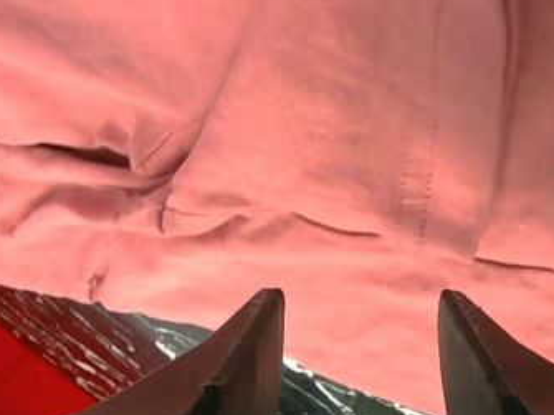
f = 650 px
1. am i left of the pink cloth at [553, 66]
Yes.
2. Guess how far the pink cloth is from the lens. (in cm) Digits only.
12.1
